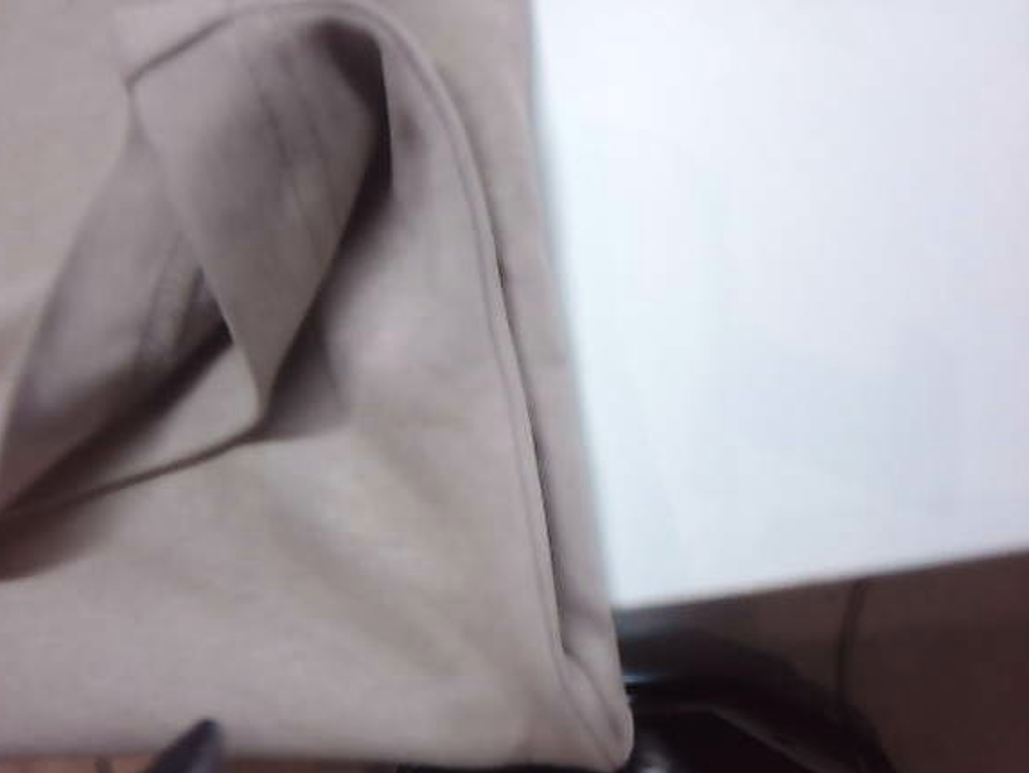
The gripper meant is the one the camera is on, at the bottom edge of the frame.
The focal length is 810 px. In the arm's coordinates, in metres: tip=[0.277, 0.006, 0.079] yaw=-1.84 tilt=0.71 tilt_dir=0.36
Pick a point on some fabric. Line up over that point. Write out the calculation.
Fabric: pixel (255, 477)
Going straight down, the gripper lands at: (549, 673)
Gap right in the picture ≈ -0.068 m
Gap up in the picture ≈ 0.028 m
Picture right, in the arm's axes = (cos(yaw), sin(yaw)) = (cos(-1.84), sin(-1.84)) = (-0.266, -0.964)
Picture up, in the arm's axes = (-sin(yaw), cos(yaw)) = (0.964, -0.266)
Move = gap right × picture right + gap up × picture up = -0.068 × (-0.266, -0.964) + 0.028 × (0.964, -0.266) = (0.045, 0.058) m
Goal = tip + move = (0.277, 0.006) + (0.045, 0.058) = (0.322, 0.064) m
Distance to move = √(0.045² + 0.058²) = 0.073 m
Lined up before the move (within 0.02 m)? 0.073 ≥ 0.02, so no
